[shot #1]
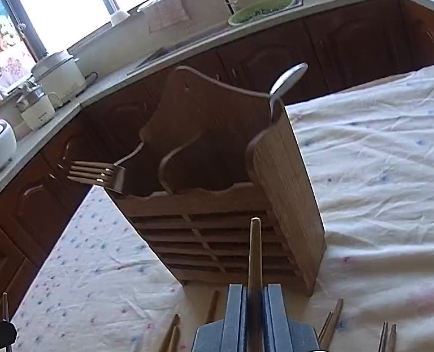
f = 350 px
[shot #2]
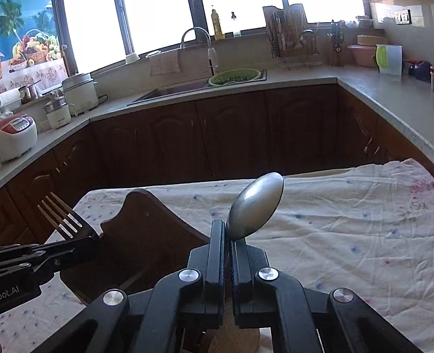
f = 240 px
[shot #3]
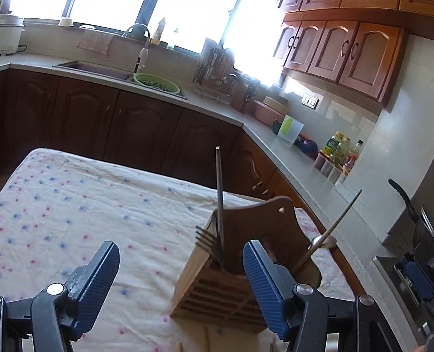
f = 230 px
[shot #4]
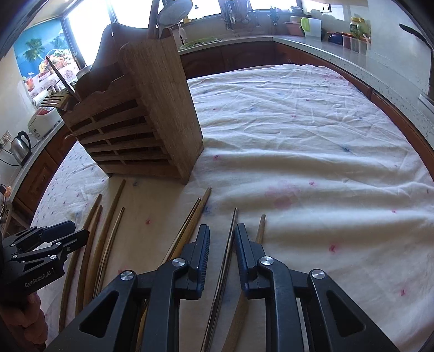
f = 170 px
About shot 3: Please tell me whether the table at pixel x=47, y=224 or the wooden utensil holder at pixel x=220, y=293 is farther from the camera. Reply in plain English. Ranking the table at pixel x=47, y=224 and the wooden utensil holder at pixel x=220, y=293 by depth, the farther comes out as the table.
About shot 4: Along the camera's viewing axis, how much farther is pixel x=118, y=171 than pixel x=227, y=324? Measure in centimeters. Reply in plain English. Depth-wise, pixel x=118, y=171 exceeds pixel x=227, y=324 by 11.4cm.
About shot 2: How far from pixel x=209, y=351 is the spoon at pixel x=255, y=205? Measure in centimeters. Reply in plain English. The distance from the spoon at pixel x=255, y=205 to pixel x=209, y=351 is 8.2cm.
